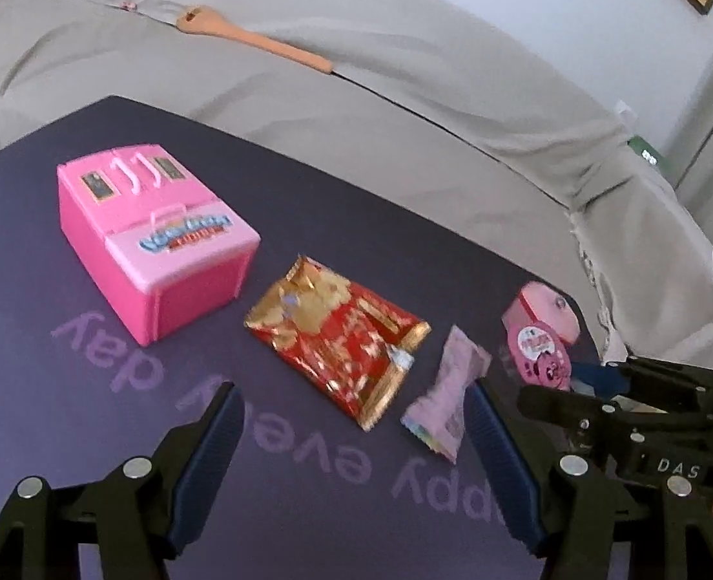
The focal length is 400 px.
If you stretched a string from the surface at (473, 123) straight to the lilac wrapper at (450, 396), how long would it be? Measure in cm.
79.8 centimetres.

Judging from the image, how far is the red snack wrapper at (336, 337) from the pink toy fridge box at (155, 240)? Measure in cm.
10.3 centimetres.

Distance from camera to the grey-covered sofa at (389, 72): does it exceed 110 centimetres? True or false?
False.

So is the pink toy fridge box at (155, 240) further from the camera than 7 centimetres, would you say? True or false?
True.

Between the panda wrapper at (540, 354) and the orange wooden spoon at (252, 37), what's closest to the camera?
The panda wrapper.

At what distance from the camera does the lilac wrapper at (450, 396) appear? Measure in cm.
20.5 centimetres.

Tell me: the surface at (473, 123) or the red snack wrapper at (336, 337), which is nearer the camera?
The red snack wrapper at (336, 337).

